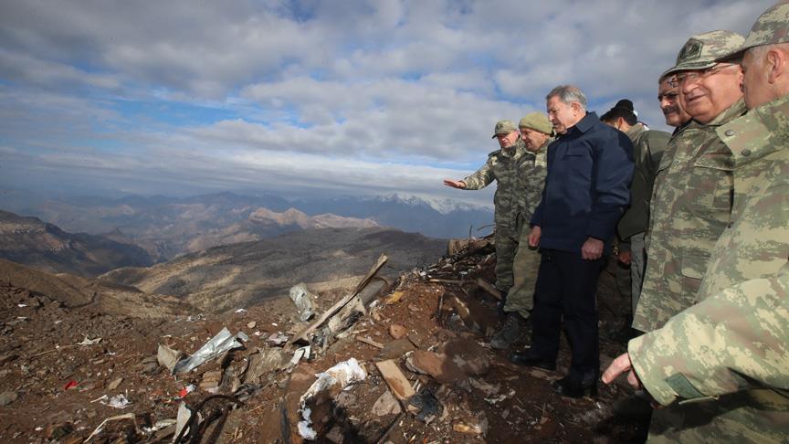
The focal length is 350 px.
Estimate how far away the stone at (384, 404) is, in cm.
309.8
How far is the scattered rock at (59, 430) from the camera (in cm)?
360.0
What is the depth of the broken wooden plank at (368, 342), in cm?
426.6
